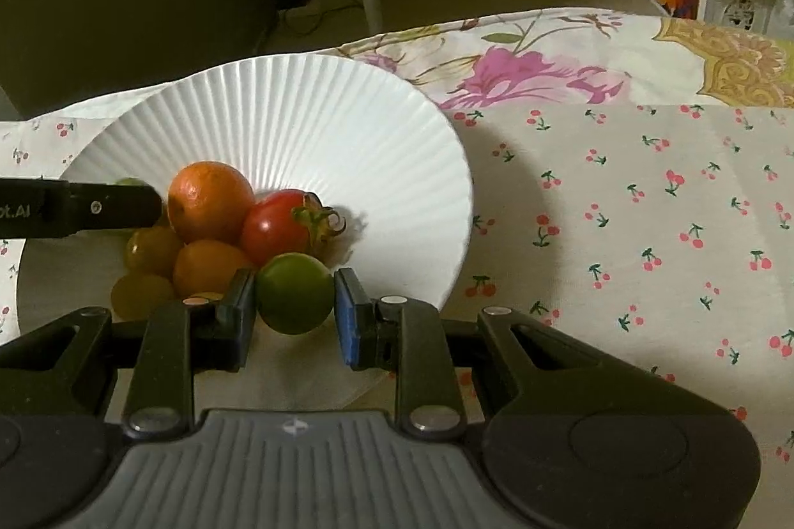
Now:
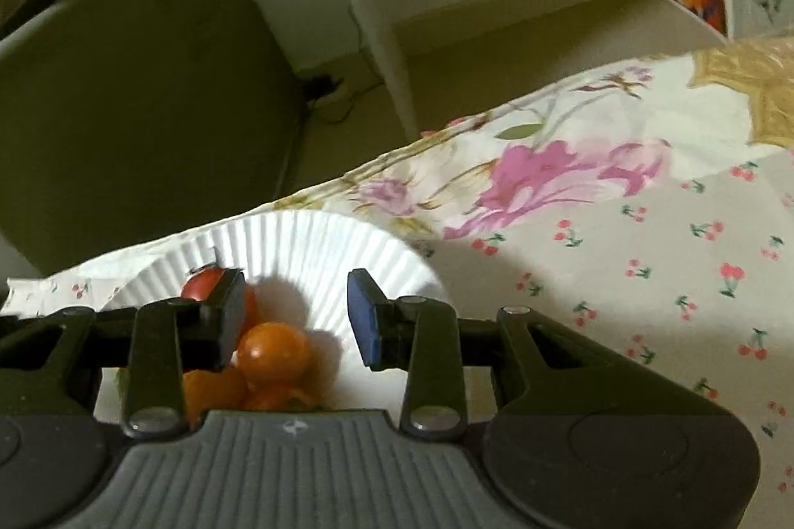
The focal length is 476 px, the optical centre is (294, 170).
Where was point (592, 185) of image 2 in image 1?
[561, 90]
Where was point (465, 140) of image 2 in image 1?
[454, 36]
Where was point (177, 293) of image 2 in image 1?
[183, 118]
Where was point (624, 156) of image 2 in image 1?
[591, 75]
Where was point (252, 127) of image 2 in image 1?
[227, 21]
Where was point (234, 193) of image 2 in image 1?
hidden
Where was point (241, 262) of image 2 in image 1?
[250, 95]
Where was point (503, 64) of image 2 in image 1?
[474, 11]
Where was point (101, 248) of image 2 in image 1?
[80, 100]
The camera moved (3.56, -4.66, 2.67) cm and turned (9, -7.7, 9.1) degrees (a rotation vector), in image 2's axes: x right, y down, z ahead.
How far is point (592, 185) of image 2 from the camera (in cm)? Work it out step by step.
Same point in image 1: (561, 90)
Lens distortion: too large to triangulate
Depth by eye ≈ 21.4 cm
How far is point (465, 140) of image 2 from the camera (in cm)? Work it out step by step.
Same point in image 1: (454, 36)
Lens distortion: too large to triangulate
Depth by eye ≈ 28.2 cm
